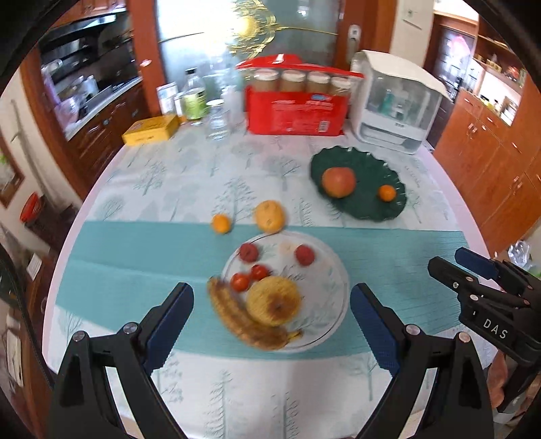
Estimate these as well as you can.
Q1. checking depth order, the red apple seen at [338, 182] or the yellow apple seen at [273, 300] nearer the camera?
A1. The yellow apple.

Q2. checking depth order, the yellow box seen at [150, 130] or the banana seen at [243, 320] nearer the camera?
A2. The banana.

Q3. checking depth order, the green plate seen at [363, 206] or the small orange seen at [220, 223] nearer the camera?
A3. The small orange.

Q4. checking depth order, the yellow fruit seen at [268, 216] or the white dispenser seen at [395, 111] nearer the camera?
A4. The yellow fruit.

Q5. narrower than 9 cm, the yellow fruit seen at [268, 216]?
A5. Yes.

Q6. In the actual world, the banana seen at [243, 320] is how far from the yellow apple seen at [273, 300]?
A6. 0.048 m.

